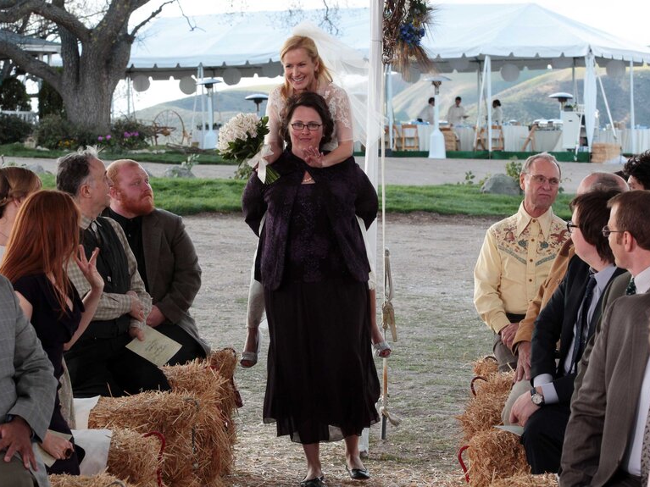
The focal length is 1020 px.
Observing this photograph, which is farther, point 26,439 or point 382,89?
point 382,89

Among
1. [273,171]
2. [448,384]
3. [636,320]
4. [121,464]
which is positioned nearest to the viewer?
[636,320]

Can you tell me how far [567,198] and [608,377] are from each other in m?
16.5

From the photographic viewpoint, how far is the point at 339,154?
5.61 meters

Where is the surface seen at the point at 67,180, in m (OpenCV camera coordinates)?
(-1.31, -0.32, 5.16)

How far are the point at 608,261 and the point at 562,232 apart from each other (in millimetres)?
1577

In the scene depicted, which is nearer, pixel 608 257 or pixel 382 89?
pixel 608 257

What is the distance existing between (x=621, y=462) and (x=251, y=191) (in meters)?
2.86

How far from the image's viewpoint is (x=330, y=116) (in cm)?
568

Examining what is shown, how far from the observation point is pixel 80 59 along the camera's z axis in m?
28.7

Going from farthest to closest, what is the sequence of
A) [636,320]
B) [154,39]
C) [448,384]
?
1. [154,39]
2. [448,384]
3. [636,320]

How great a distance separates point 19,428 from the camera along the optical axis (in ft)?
11.4

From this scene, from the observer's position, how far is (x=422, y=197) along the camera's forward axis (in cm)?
1976

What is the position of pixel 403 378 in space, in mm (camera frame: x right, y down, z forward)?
(647, 1105, 8342)

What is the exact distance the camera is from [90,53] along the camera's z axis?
28.3 meters

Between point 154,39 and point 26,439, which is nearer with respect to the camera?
point 26,439

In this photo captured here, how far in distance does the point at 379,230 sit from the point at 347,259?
1126 centimetres

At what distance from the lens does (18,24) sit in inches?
1562

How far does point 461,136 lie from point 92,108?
35.4ft

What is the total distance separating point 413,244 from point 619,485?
1275 cm

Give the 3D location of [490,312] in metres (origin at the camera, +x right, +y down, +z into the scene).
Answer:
(0.95, 0.40, 5.86)

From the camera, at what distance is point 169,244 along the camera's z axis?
6100 mm

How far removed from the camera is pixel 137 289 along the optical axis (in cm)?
550
